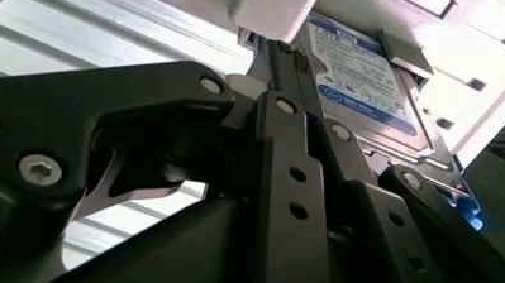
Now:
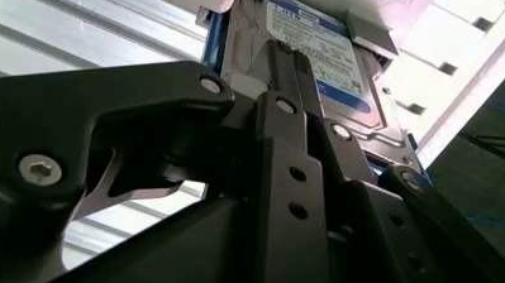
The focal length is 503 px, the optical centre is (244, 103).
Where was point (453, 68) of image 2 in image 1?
[482, 85]
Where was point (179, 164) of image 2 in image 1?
on the gripper
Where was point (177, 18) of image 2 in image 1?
[214, 36]
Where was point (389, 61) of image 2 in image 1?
[425, 80]
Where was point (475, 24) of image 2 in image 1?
[504, 42]
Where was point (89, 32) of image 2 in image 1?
[126, 49]
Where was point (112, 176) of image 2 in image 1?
on the gripper
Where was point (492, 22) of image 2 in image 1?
out of view
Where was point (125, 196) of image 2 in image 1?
on the gripper
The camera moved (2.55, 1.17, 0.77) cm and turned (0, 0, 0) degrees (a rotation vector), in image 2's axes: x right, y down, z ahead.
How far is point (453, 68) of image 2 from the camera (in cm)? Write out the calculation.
Same point in image 1: (482, 85)
Lens distortion: small
Without the rotation = (482, 85) rotated by (0, 0, 0) degrees = (482, 85)
Shift in x = 482 - 453 = 29 px
Pixels from centre = 482 - 244 = 238 px
Depth = (focal length * move right - pixels from centre * move ahead) / shift = (503 * 2.55 - 238 * 0.77) / 29 = (1282.65 - 183.26) / 29 = 1099.39 / 29 = 37.9 cm
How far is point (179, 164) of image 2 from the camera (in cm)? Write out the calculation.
Same point in image 1: it moves with the camera, so can't triangulate
Depth by eye: about 11.1 cm
